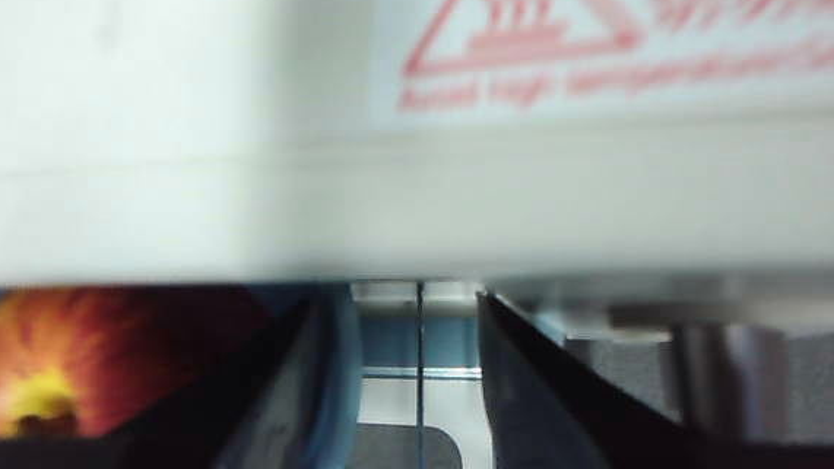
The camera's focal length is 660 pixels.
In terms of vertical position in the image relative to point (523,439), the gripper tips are further up.
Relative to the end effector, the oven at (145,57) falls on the left.
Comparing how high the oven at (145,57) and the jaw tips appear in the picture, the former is higher.
